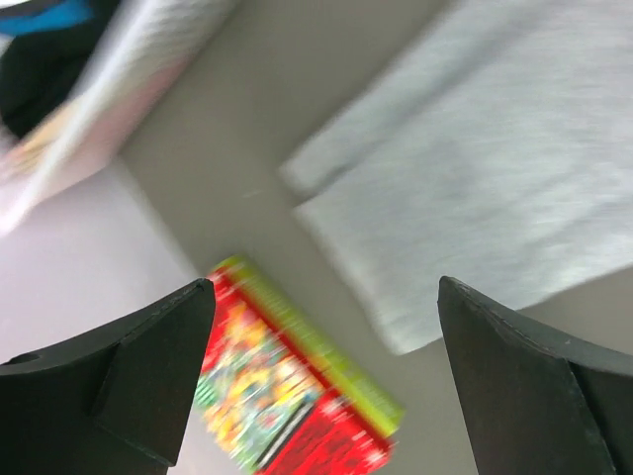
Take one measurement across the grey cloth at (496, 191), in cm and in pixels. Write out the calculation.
Real size: about 17.9 cm
Opposite edges: (434, 28), (538, 300)
Apparent size = sqrt((538 - 434)^2 + (300 - 28)^2) = 291 px
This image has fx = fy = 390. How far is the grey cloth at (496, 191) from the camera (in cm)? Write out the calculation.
Depth = focal length * real size / apparent size = 390 * 17.9 / 291 = 24.0 cm
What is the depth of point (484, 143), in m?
0.23
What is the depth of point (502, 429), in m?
0.09
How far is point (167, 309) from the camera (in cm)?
11.0
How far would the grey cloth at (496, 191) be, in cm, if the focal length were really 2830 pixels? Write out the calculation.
Depth = focal length * real size / apparent size = 2830 * 17.9 / 291 = 174.1 cm
